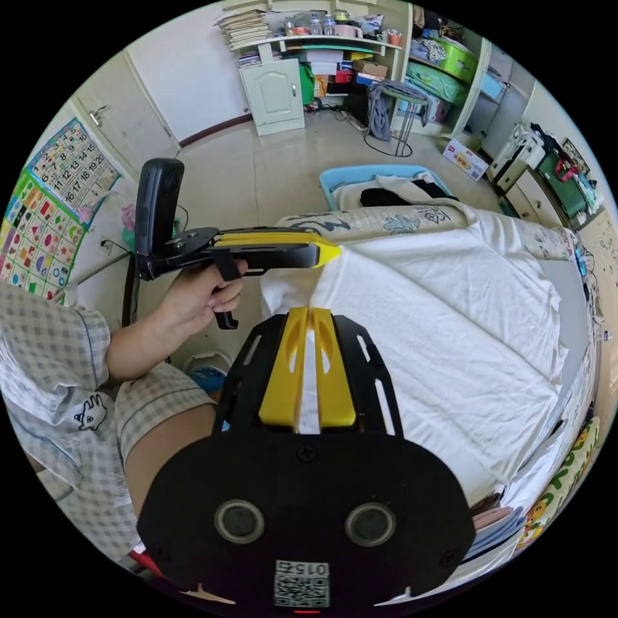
How far is point (x=294, y=151) from where the picture was taken?
=> It's roughly 4 feet from the lens.
How far is point (x=229, y=158) from me, looking through this camera?
=> Point (x=229, y=158) sits about 4 feet away.
